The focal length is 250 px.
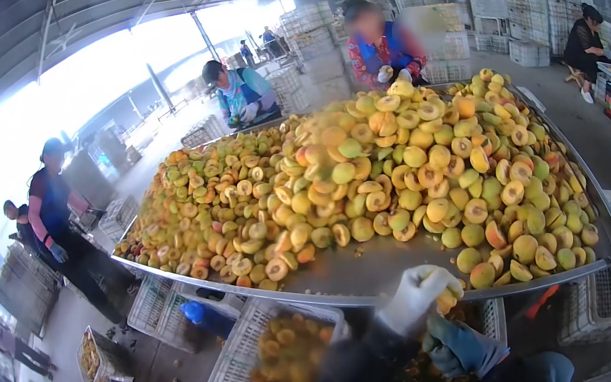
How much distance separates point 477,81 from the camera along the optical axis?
0.819 m

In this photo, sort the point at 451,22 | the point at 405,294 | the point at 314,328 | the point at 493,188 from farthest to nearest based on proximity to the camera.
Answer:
the point at 451,22 > the point at 314,328 > the point at 493,188 > the point at 405,294

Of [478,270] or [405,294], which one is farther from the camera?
[478,270]

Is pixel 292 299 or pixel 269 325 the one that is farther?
pixel 269 325

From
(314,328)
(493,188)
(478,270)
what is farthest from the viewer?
(314,328)

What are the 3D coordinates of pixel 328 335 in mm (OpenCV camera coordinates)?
(65, 461, 686)

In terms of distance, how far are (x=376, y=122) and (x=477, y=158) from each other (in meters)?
0.281

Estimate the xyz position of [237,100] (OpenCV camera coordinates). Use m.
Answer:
(-0.499, -0.656, 1.651)

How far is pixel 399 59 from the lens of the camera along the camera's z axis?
1226 mm

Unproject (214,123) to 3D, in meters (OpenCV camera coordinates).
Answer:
(-0.924, -0.676, 2.300)

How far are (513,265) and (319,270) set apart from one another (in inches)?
19.00

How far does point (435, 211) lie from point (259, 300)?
664mm

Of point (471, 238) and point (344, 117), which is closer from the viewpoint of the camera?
point (471, 238)

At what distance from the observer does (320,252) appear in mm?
688

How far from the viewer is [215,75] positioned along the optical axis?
1437 mm

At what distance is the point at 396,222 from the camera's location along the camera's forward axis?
57.7 centimetres

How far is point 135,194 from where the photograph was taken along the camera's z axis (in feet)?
7.130

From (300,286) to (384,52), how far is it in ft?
4.423

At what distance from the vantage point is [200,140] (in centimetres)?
223.6

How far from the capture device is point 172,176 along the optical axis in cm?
100.1

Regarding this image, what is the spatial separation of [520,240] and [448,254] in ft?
0.594

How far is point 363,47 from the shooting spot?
1.270 m

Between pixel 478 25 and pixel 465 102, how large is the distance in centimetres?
368.6
